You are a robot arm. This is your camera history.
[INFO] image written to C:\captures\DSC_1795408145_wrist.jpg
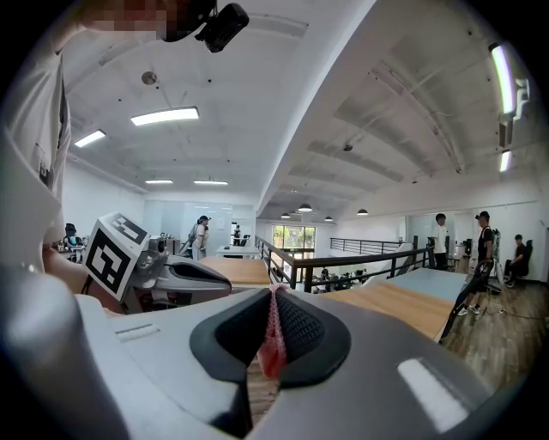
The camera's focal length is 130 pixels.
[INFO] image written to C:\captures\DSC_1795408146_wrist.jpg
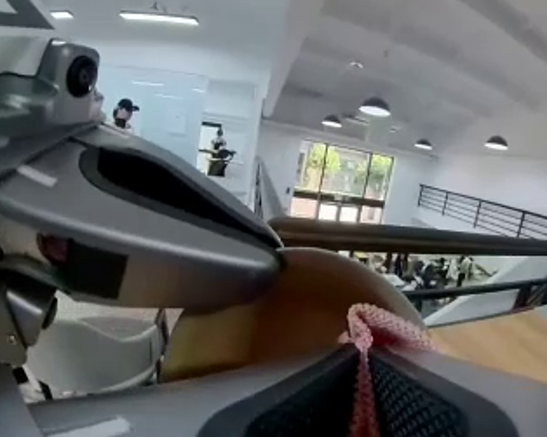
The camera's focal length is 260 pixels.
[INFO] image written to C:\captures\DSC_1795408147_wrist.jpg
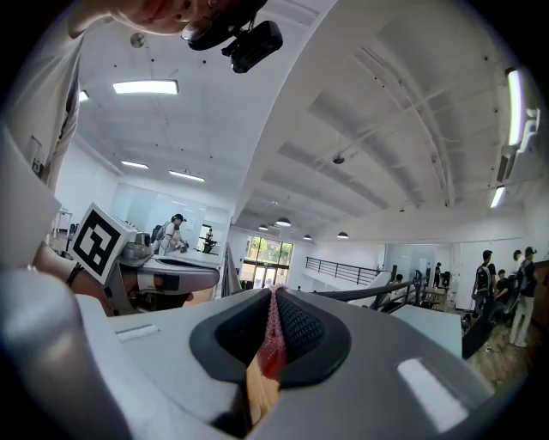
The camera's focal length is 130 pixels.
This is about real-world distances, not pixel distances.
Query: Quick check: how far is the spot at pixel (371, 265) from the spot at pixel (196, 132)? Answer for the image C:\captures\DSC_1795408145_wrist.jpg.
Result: Roughly 9.52 m.
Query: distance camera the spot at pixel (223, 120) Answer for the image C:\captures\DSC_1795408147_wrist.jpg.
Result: Approximately 2.49 m.
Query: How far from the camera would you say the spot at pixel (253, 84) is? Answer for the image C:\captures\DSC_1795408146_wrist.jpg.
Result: Around 5.00 m.
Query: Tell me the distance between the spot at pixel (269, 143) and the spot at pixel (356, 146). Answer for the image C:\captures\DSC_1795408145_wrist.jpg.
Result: It comes to 2.64 m.
